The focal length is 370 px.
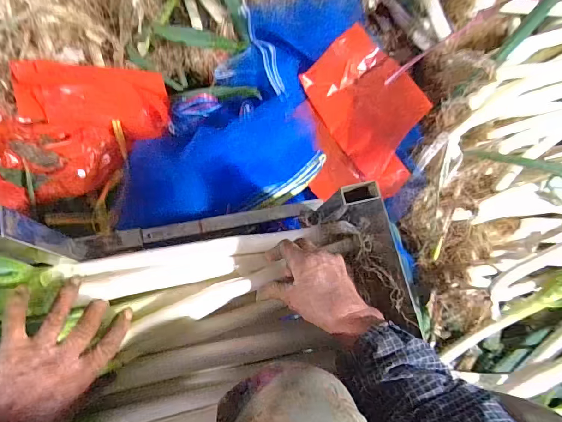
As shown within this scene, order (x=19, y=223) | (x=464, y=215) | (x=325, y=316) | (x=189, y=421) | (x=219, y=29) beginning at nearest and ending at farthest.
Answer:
(x=19, y=223) → (x=325, y=316) → (x=189, y=421) → (x=219, y=29) → (x=464, y=215)

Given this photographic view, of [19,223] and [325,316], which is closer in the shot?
[19,223]

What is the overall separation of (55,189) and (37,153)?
71 mm

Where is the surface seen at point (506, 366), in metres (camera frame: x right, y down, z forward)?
(0.418, 0.294, 0.707)

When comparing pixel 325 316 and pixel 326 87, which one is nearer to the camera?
pixel 325 316

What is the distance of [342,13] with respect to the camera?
0.64 metres

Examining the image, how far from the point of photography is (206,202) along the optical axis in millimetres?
545

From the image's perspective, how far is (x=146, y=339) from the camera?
14.53 inches

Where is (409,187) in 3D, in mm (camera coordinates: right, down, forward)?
(216, -38, 656)

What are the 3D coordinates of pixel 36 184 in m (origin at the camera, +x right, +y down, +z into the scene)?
(-0.447, -0.047, 0.630)

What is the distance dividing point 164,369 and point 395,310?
0.26m

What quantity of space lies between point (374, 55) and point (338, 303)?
1.518 feet

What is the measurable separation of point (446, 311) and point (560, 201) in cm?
25.5

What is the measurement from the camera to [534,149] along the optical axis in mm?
672

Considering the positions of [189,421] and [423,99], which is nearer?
[189,421]

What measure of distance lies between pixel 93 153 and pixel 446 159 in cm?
60.5

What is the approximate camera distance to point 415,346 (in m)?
0.33

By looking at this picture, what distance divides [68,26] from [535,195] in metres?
0.78

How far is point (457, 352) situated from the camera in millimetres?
686

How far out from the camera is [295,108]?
0.64 metres

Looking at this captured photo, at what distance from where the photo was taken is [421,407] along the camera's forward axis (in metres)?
0.29

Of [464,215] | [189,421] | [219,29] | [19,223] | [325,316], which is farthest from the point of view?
[464,215]

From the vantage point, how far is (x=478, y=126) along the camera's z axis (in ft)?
2.21
